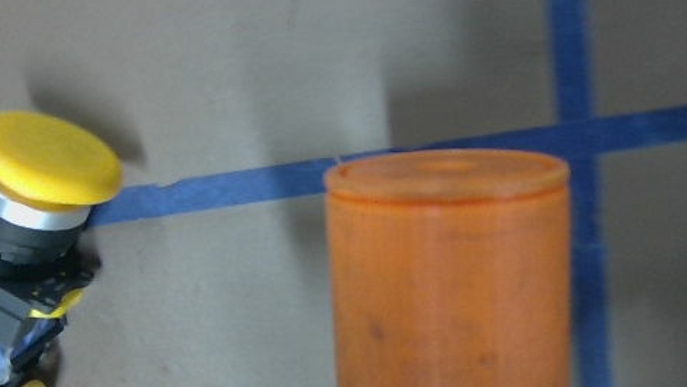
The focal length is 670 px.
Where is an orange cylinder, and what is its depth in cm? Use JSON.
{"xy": [450, 239], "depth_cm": 11.9}
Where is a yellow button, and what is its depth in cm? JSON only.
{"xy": [44, 157], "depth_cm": 17.0}
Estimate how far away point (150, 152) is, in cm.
19.8
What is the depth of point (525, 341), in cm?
12.5
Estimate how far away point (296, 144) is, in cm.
19.4
